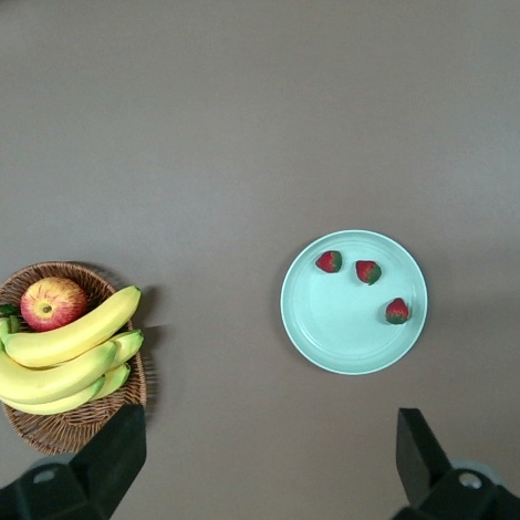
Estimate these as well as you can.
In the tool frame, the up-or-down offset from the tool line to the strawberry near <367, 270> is 2.6 cm up.
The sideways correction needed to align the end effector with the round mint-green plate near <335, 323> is 6.1 cm to the right.
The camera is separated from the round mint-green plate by 60.2 cm.
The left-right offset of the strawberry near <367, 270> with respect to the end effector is 10.2 cm to the right.
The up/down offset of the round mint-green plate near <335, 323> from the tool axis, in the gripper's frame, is 5.1 cm down.
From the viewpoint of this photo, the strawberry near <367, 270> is 57.4 cm away.
